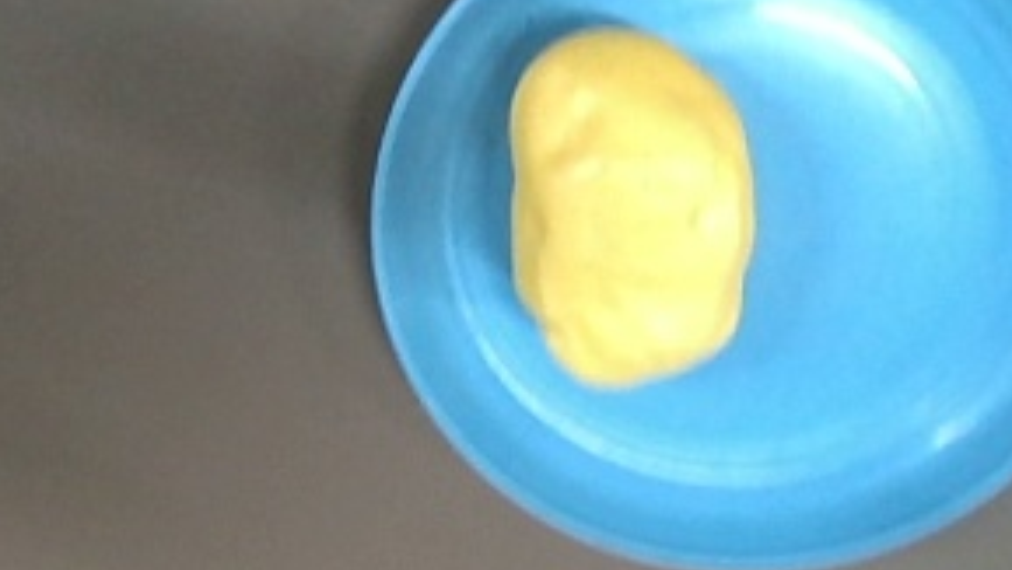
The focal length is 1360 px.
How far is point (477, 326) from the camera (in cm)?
38.6
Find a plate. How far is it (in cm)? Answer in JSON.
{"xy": [971, 211], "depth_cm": 35.6}
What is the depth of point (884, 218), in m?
0.361
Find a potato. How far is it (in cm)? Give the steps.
Location: (628, 204)
Edge pixels: (628, 29), (637, 382)
Size in the image = √((637 − 628)² + (382 − 29)²) = 353 px
Physical size ≈ 8.8 cm
Distance from the camera = focal length × physical size / size in the image = 1360 × 8.8 / 353 = 33.9 cm
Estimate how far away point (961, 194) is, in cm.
35.6
